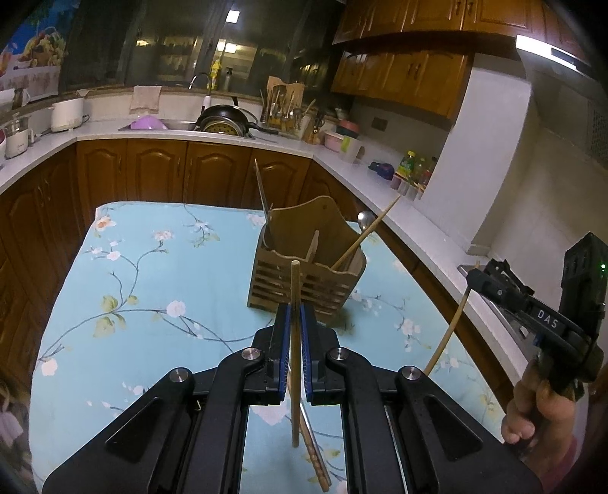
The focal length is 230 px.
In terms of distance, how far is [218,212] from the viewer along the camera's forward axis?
557 millimetres

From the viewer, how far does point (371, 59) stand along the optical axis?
1116 millimetres

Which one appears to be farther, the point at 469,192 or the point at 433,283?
the point at 469,192

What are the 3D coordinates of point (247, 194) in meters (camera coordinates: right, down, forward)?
(-0.266, -0.326, 1.343)

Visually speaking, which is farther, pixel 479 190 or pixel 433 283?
pixel 479 190

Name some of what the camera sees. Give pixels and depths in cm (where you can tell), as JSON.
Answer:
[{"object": "wooden chopstick", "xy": [294, 289]}, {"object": "blue floral cloth", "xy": [152, 274], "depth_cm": 34.7}, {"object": "wooden utensil holder", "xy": [307, 274], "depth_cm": 31.5}, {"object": "white counter", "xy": [425, 236], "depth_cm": 72.1}, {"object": "pan", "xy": [222, 111], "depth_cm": 111.6}]

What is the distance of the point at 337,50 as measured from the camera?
1433 mm

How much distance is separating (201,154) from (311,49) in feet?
4.402

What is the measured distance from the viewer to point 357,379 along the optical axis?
59 mm

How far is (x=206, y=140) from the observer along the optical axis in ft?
3.489

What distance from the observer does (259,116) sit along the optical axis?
1.430 metres

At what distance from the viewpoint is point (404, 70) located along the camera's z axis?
884 mm

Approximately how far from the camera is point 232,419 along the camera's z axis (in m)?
0.044

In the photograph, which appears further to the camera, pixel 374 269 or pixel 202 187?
pixel 202 187

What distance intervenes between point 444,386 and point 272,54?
2108 millimetres

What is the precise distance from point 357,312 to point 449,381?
0.239 metres

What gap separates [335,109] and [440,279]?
68.75 inches

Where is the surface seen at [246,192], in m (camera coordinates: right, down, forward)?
(-0.270, -0.337, 1.330)
